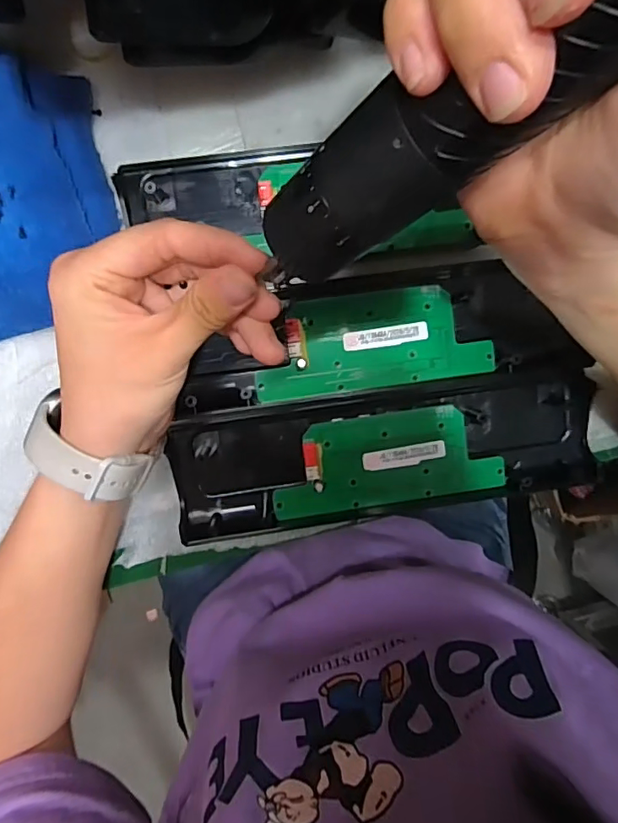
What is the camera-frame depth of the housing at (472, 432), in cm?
30.5
